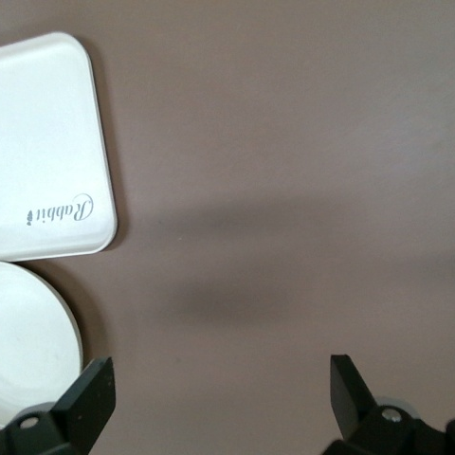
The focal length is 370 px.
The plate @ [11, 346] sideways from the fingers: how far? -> That's 10.4 in left.
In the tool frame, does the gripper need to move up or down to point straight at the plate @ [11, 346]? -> Move down.
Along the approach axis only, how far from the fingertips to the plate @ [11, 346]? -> It's 10.1 in.
